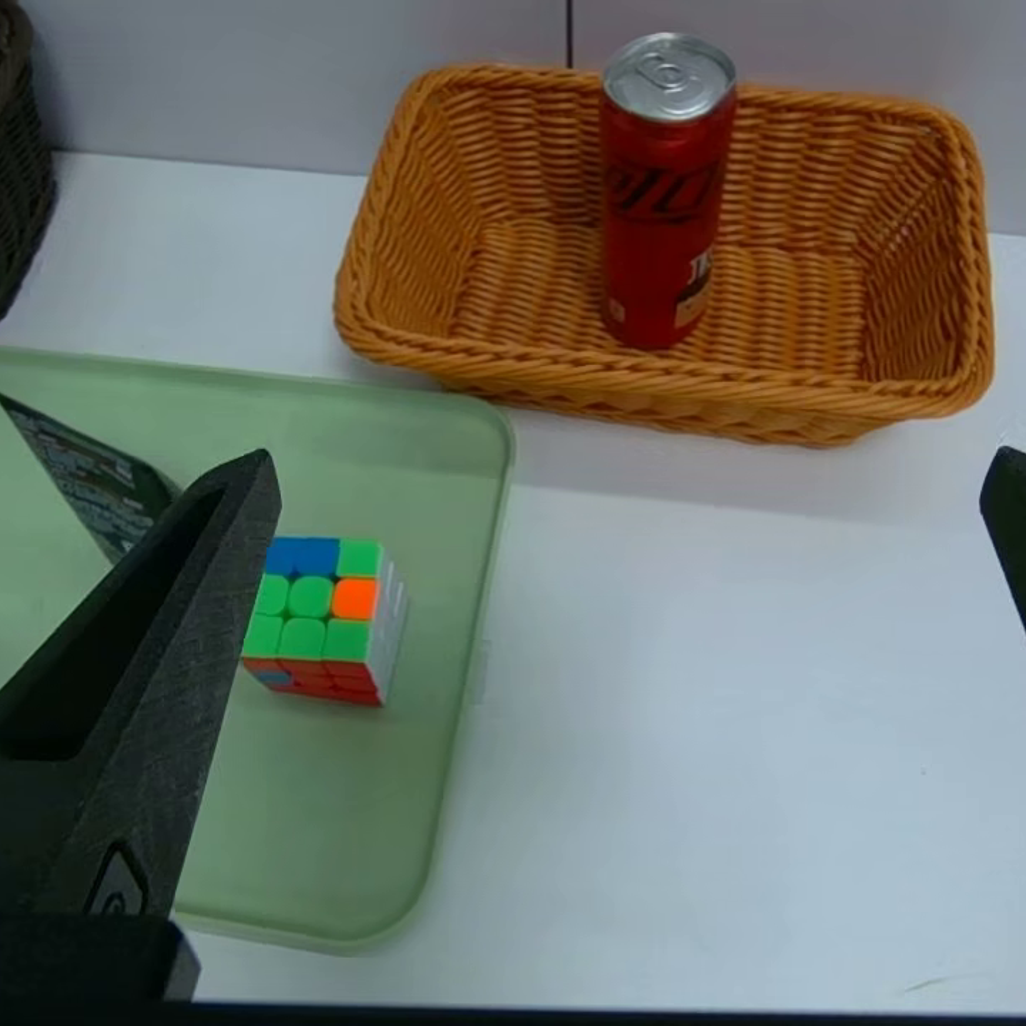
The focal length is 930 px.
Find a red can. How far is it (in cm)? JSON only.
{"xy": [667, 194], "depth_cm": 40.4}
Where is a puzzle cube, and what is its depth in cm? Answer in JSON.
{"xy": [322, 622], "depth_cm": 38.1}
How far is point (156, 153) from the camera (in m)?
0.594
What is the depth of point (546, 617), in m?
0.443
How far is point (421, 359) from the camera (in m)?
0.411
